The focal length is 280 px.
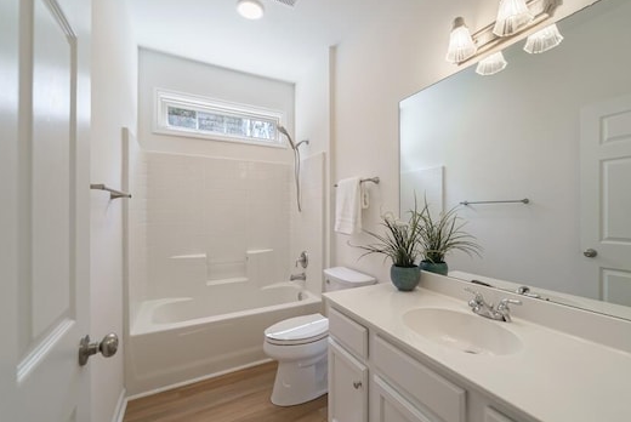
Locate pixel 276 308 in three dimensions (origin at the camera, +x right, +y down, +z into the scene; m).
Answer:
(-0.31, 0.82, 2.41)

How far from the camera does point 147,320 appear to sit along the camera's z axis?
2271 mm

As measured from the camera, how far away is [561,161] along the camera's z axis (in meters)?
1.00

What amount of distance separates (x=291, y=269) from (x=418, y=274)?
1982 millimetres

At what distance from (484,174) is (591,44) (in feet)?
1.94

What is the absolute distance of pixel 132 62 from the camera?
7.79ft

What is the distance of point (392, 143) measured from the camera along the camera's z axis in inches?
70.9

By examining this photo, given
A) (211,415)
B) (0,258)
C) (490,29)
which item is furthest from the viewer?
(211,415)

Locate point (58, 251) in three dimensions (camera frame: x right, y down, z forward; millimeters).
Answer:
(-521, 82, 633)

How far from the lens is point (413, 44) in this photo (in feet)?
5.39

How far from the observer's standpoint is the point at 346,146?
231cm

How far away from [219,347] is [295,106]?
250cm

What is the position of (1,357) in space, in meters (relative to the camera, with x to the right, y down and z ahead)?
(-0.40, 0.19, 0.41)

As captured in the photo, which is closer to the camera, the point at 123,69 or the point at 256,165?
the point at 123,69

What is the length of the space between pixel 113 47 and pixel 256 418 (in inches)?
90.5

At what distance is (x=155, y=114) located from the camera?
2722mm

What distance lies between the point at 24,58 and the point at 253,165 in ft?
8.55

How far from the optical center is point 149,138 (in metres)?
2.73

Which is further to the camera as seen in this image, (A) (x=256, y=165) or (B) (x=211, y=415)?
(A) (x=256, y=165)

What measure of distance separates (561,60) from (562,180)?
47cm

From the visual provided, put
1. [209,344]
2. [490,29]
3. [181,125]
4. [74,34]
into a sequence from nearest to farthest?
[74,34] < [490,29] < [209,344] < [181,125]

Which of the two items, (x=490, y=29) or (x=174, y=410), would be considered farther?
(x=174, y=410)

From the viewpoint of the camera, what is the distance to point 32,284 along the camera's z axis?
0.53m
